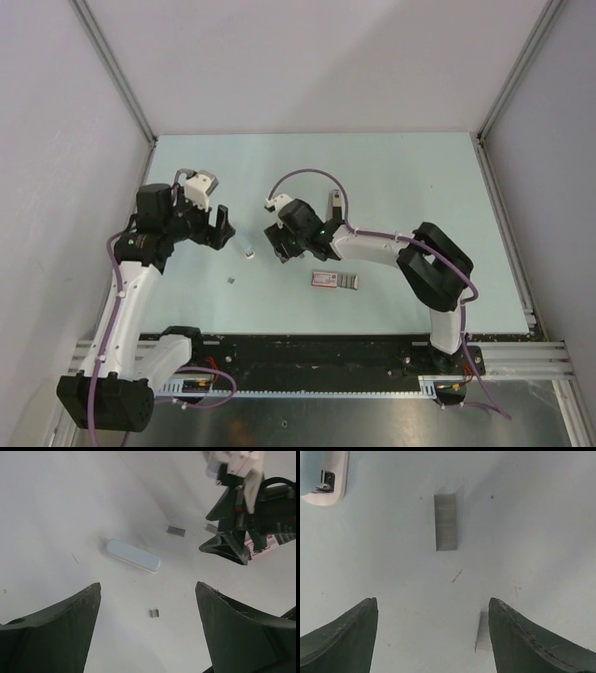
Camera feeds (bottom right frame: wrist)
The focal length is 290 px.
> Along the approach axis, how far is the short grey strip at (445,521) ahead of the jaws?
2.5 inches
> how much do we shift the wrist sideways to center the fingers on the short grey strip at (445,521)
right: 0.3 inches
